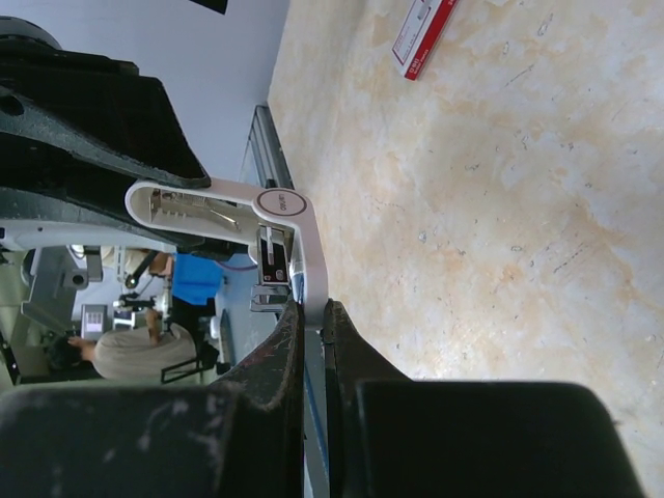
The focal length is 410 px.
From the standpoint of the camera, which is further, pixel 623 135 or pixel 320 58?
pixel 320 58

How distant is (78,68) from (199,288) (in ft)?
2.97

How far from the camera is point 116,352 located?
279.5 centimetres

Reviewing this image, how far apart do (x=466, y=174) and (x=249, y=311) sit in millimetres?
578

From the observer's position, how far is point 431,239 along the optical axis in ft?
0.95

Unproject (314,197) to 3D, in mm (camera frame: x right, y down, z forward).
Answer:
(-21, -67, 500)

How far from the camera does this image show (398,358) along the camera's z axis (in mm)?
321

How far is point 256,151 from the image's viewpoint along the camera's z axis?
774 millimetres

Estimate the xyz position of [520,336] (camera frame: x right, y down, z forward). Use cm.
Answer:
(10.1, 4.5, 21.6)

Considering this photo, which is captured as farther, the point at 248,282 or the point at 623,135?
the point at 248,282

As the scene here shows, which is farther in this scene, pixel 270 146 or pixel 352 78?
pixel 270 146

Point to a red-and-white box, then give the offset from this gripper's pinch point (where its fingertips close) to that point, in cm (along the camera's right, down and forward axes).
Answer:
[423,36], offset (6.8, -17.1, 13.4)

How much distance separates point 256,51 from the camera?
2.349 ft

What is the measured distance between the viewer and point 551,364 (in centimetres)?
19.9

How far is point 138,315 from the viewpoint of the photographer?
3.23 m

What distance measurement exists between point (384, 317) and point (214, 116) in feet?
2.01

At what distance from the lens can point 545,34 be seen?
0.21 metres

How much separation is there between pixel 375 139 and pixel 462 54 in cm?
11.5
